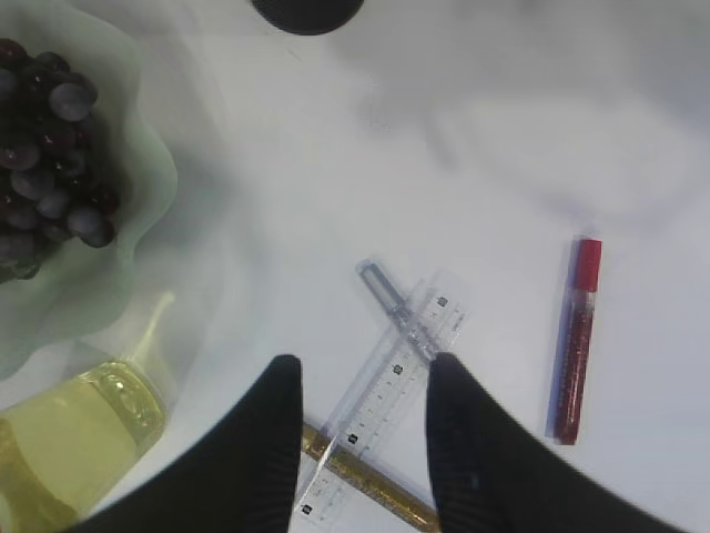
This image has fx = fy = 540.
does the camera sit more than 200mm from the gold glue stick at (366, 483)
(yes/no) yes
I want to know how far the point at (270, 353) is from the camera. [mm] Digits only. 345
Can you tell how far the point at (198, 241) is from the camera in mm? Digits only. 345
